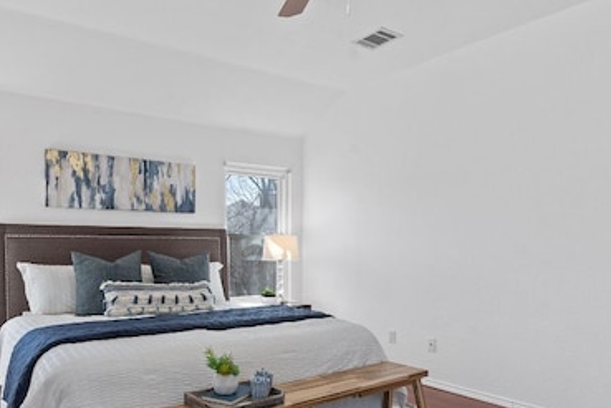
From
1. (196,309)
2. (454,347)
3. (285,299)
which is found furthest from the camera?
(285,299)

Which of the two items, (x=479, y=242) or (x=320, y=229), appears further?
(x=320, y=229)

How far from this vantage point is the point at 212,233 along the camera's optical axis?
503 centimetres

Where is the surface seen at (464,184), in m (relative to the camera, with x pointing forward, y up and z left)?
(4.36, 0.13, -1.27)

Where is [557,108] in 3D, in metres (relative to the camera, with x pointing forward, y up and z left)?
(3.88, 0.64, -1.73)

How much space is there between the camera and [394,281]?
15.7 ft

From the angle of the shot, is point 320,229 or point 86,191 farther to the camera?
point 320,229

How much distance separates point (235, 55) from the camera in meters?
4.24

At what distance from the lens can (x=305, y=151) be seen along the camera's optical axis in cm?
594

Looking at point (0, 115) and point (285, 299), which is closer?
point (0, 115)

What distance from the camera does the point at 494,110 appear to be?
4.23 meters

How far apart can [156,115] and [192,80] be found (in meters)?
0.53

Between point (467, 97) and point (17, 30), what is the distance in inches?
135

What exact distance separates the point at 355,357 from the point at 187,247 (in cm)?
223

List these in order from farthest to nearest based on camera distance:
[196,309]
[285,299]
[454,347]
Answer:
[285,299] > [454,347] > [196,309]

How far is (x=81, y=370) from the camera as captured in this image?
2.12 m

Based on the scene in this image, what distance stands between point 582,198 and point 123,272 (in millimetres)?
3359

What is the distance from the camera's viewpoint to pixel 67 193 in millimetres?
4200

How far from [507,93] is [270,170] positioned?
2488 mm

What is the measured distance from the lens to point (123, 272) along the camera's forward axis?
3888 mm

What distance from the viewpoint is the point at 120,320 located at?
3049mm

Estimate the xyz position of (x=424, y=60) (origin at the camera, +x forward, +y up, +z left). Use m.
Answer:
(4.67, 1.20, -0.99)

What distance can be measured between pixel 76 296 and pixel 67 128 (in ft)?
5.00
